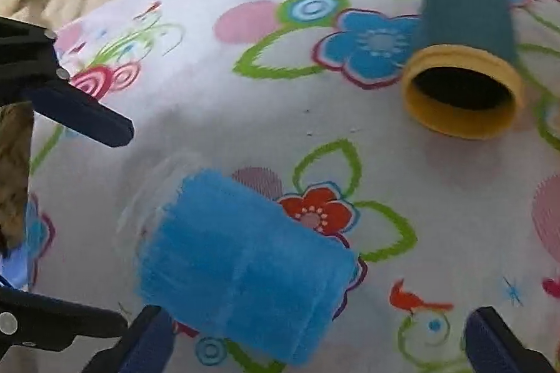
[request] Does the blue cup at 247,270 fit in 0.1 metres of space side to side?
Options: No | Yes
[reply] Yes
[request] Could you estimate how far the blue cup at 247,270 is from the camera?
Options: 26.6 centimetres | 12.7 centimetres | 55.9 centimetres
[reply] 12.7 centimetres
